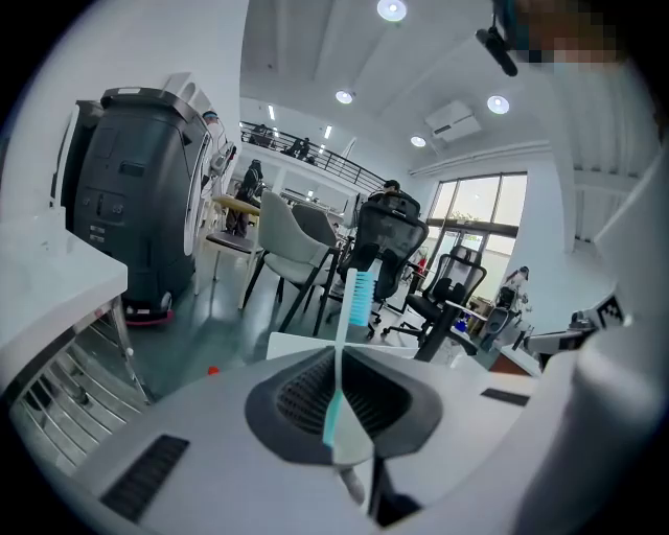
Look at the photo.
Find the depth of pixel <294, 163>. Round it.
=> Somewhere near 473 cm.
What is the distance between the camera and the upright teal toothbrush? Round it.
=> I'd estimate 10 cm.
